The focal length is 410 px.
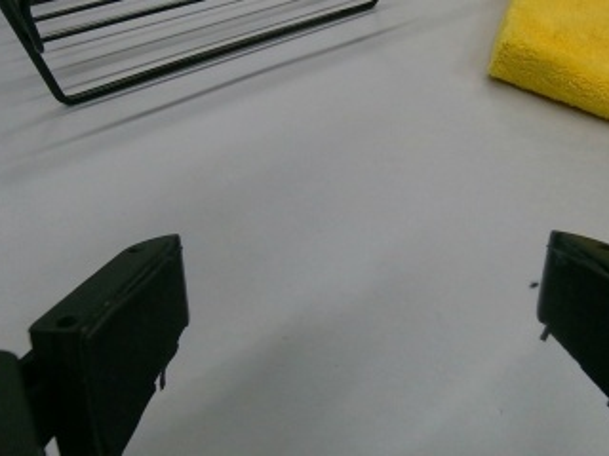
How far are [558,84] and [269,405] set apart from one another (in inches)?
8.19

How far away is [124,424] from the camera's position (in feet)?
0.229

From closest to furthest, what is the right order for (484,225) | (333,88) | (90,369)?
(90,369) < (484,225) < (333,88)

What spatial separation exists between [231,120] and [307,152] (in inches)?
1.64

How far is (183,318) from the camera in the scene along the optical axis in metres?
0.091

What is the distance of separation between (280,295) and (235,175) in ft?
0.197

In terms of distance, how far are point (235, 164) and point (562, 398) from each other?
0.149 metres

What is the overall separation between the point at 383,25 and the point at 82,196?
0.651ft

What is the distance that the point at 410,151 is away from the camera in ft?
0.622

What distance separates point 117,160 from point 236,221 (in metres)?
0.063

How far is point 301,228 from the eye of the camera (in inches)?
6.38

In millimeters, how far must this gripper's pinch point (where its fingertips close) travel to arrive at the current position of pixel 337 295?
38

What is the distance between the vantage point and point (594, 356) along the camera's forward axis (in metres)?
0.076

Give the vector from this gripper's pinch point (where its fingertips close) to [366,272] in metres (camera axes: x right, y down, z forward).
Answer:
(0.008, 0.010, 0.039)

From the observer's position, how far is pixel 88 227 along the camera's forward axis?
16.0 centimetres

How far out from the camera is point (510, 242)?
6.34 inches

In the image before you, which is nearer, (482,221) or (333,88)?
(482,221)

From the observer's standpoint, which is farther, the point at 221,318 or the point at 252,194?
the point at 252,194

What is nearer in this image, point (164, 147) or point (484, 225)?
point (484, 225)

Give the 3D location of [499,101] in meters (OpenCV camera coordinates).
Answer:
(0.103, -0.067, 0.213)

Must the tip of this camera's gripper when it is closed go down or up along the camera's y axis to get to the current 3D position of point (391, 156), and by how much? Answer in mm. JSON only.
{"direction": "up", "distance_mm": 39}

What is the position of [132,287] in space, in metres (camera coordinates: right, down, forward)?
(-0.030, 0.011, 0.073)

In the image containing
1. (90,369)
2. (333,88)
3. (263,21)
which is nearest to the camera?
(90,369)

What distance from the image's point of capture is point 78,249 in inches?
6.07

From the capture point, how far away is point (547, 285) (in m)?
0.087

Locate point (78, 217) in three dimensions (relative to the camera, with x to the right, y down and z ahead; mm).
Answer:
(-87, -4, 162)

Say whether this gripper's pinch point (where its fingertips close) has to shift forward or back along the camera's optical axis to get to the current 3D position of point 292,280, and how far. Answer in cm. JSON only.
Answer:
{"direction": "forward", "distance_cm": 3.7}
